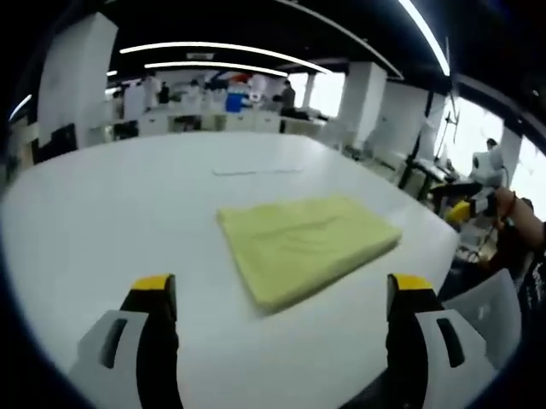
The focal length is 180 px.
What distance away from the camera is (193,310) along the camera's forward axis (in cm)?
17.7

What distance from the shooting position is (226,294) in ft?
0.69

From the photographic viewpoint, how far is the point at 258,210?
0.39m

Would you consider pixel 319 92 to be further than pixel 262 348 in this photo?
Yes

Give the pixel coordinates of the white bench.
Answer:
[103,204]

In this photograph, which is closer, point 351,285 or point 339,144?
point 351,285

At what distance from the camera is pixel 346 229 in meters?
0.38

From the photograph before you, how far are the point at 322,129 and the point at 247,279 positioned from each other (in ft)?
8.78

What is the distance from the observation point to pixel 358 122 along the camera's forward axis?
3.70 metres

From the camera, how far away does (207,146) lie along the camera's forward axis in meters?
0.74

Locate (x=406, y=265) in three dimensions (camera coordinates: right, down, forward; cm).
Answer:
(26.9, 13.9, 29.8)

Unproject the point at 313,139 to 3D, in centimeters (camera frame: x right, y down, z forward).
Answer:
(52.7, -95.1, 268.8)

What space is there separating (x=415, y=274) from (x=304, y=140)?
1.05m

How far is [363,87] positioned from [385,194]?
13.553 feet

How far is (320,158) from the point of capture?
84.2 cm

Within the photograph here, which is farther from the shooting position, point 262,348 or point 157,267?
point 157,267

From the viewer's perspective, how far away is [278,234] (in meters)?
0.33

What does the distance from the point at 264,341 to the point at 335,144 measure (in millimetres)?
2883
